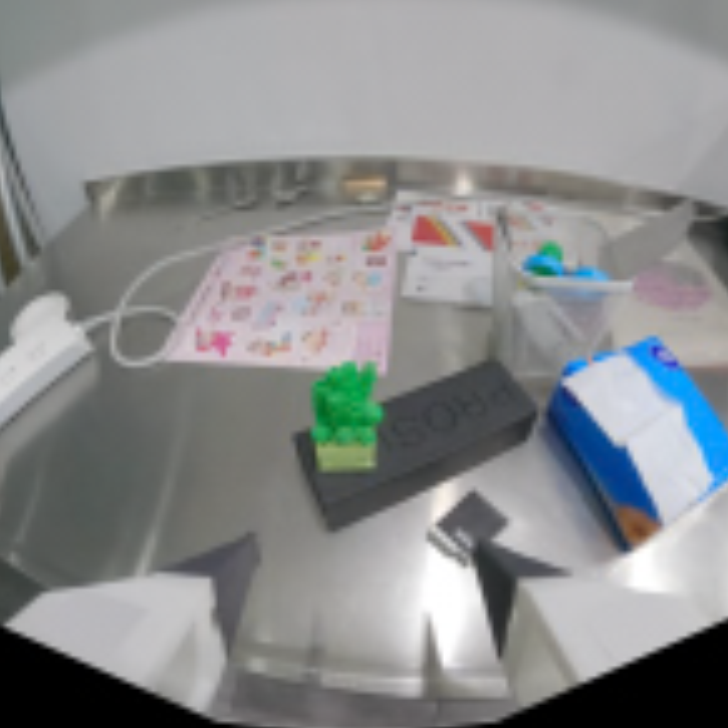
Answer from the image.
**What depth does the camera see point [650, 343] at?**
Around 29.0 centimeters.

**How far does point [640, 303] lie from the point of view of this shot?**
Around 39.9 centimeters.

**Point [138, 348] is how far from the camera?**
Around 39.0 centimeters.

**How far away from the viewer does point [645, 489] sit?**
Around 21.4 centimeters.

